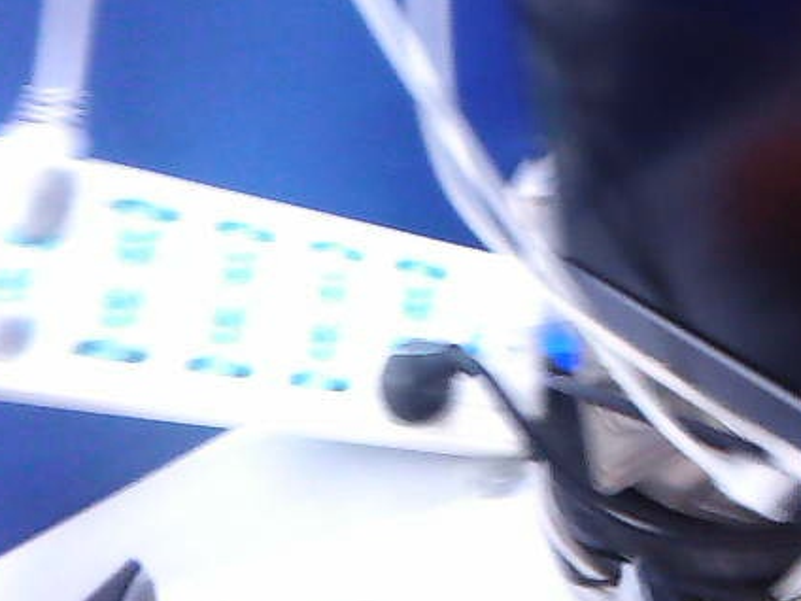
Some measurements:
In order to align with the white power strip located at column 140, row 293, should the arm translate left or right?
left
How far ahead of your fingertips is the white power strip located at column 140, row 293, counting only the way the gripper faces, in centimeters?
23.4 cm
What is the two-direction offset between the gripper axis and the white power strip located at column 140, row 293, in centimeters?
left 13.5 cm; down 13.1 cm
